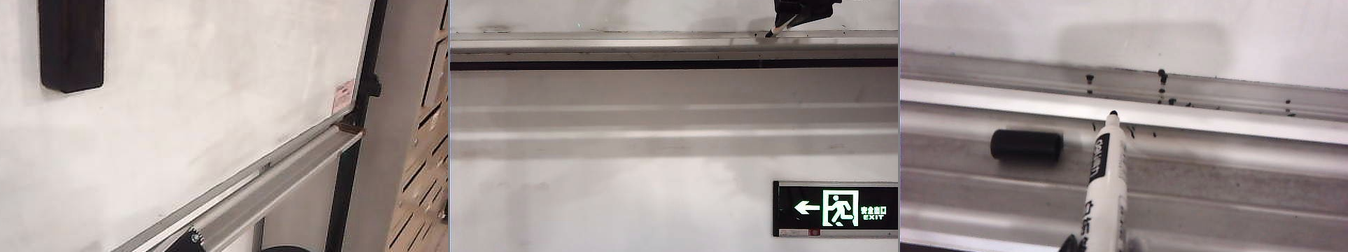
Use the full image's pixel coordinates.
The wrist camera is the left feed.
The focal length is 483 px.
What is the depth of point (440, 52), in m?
1.163
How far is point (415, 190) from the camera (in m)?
1.475
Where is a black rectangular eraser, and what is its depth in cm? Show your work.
Pixel: (71, 12)
Endpoints: (38, 12), (103, 12)
Span in the image = 103 - 38 = 65 px
Actual span: about 5.3 cm
Depth = focal length * actual span / span in the image = 483 * 5.3 / 65 = 39.4 cm
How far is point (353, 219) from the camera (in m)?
1.334
